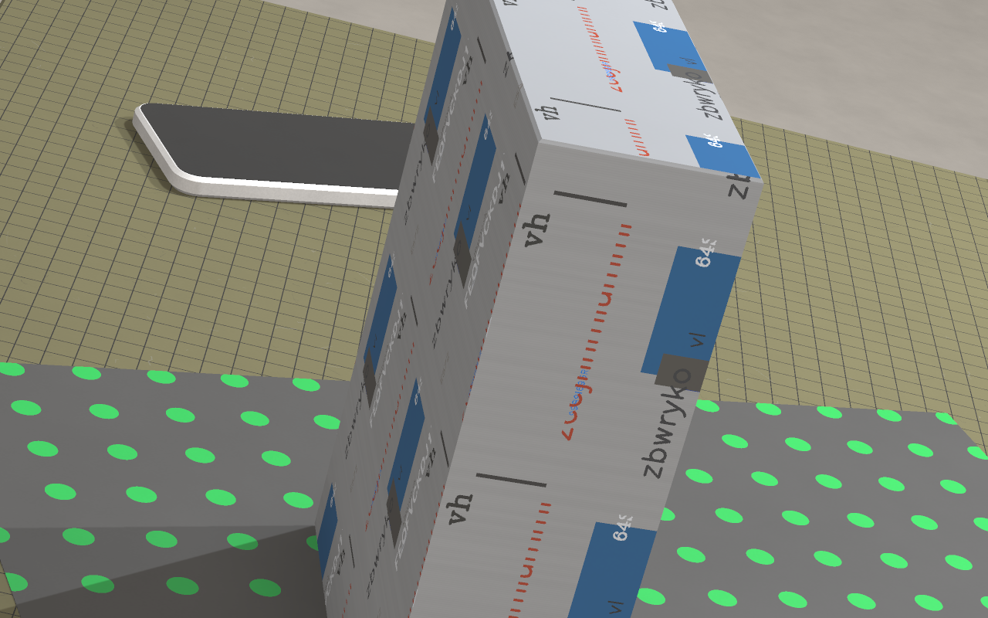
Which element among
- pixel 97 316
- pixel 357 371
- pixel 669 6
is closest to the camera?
pixel 669 6

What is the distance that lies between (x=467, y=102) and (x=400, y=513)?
11.0cm

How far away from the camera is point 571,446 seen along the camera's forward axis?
720 mm

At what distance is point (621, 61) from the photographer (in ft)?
2.447

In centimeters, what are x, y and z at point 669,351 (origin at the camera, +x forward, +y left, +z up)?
(71.1, -4.3, -1.0)

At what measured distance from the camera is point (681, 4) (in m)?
3.494

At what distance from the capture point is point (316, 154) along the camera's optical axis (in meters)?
1.144

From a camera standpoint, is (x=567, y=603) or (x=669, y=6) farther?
(x=669, y=6)

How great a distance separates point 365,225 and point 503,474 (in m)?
0.403

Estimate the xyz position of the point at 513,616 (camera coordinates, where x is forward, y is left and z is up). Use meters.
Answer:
(0.740, -0.005, -0.078)

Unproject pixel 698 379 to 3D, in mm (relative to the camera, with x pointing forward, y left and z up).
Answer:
(716, -50, -17)

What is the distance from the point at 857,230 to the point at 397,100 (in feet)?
0.664

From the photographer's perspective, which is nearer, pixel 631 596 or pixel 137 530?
pixel 631 596

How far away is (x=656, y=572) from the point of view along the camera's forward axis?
0.923 meters

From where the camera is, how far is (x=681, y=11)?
3468 millimetres

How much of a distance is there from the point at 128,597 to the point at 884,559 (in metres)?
0.271

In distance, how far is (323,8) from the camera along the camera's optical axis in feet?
10.407

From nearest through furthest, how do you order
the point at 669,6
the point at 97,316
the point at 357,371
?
the point at 669,6
the point at 357,371
the point at 97,316

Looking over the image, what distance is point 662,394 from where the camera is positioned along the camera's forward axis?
2.350 feet

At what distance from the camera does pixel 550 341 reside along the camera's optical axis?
706 millimetres

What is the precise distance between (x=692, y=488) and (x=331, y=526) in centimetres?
16.3

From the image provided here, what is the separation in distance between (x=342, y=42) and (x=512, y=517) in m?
0.592

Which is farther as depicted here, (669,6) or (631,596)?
(669,6)
